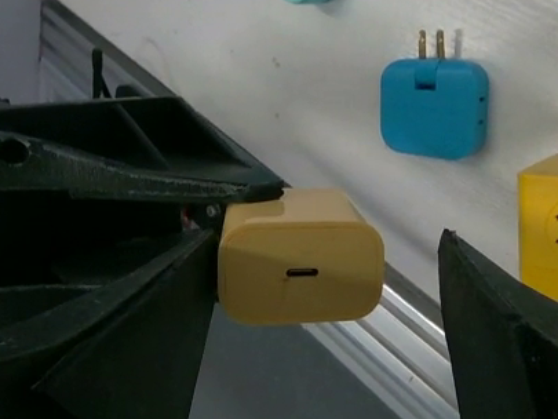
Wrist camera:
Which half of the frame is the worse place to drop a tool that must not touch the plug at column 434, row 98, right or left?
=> right
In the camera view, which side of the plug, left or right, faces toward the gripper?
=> left
